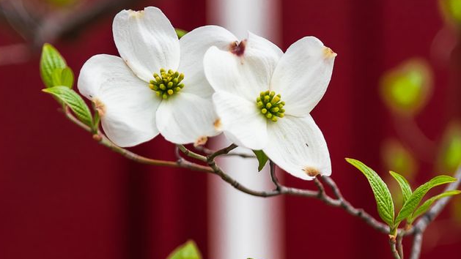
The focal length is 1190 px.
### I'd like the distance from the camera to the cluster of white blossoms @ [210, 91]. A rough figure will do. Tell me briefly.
It's 572 mm away.

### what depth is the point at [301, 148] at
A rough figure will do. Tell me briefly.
Roughly 563 mm.

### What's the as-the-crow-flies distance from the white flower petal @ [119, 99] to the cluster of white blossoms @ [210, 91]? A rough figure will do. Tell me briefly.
46 mm or so.

